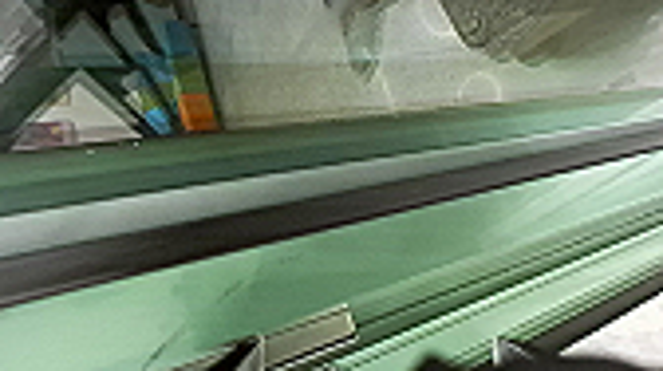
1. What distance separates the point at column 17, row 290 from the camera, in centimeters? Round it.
17 cm.
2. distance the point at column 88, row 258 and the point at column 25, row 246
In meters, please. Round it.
0.03 m.
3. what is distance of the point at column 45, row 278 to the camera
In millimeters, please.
183 mm.
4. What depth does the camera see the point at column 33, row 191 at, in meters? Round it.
0.20 m.
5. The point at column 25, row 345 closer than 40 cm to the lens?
Yes.
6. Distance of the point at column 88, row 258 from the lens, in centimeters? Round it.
19 cm.
